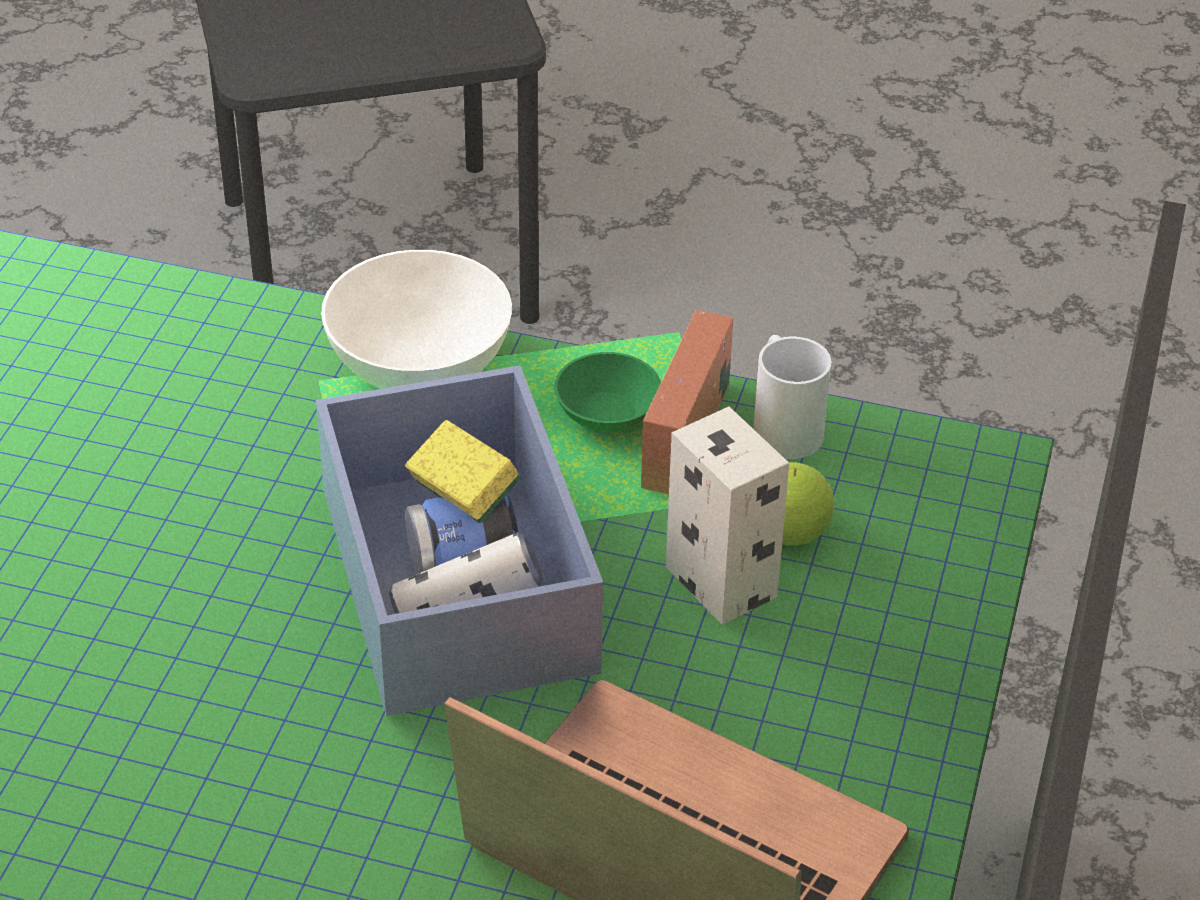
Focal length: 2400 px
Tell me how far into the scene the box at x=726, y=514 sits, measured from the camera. The distance between the camera and the box at x=726, y=514 comes out to 2.1m.
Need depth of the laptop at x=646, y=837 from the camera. The depth at the laptop at x=646, y=837 is 1.9m.
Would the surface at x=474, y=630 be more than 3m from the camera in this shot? No.
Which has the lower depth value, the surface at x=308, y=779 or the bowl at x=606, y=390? Depth-wise, of the surface at x=308, y=779 and the bowl at x=606, y=390, the nearer is the surface at x=308, y=779.
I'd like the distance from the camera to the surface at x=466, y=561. The image puts the surface at x=466, y=561 at a depth of 2.2m.
